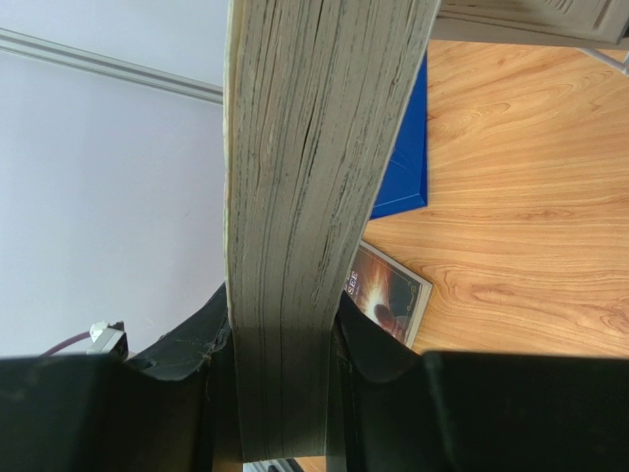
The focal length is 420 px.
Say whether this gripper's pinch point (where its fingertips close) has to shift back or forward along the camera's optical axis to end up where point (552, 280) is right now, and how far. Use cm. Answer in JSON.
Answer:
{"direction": "forward", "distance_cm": 23.4}

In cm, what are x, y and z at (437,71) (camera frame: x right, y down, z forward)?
(15.5, -20.9, 54.3)

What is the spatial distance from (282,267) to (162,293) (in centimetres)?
88.9

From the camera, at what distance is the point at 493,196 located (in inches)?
17.64

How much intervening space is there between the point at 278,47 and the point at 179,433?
59mm

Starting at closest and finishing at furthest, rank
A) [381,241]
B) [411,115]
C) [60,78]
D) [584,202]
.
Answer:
1. [584,202]
2. [411,115]
3. [381,241]
4. [60,78]

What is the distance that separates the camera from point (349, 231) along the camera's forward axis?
0.087m

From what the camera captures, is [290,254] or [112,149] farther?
[112,149]

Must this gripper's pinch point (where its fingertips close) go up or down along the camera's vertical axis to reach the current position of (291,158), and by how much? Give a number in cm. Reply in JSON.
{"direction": "up", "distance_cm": 3.1}

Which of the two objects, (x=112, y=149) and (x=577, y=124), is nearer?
(x=577, y=124)

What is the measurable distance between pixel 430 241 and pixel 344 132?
46.5cm

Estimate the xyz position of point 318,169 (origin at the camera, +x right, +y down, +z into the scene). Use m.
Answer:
(0.001, -0.012, 0.078)

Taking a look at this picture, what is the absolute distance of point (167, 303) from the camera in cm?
91.1

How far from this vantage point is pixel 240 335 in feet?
0.308

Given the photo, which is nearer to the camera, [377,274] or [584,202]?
[584,202]

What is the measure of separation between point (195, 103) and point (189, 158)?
0.397 ft

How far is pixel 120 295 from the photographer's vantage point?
86.8 centimetres

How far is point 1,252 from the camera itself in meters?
0.771

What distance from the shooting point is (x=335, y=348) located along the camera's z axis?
0.090 m

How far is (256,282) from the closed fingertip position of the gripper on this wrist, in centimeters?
6.2

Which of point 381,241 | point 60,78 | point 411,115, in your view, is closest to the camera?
point 411,115

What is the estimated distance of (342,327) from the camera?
0.311 ft

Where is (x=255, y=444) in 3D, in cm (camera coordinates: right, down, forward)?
(-1.5, 5.4, 10.9)

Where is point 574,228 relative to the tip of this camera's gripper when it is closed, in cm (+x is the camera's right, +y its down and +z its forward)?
(23.1, -2.3, 22.1)

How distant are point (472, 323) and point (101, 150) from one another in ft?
2.505

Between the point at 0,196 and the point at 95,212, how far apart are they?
0.168 metres

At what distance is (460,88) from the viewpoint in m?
0.504
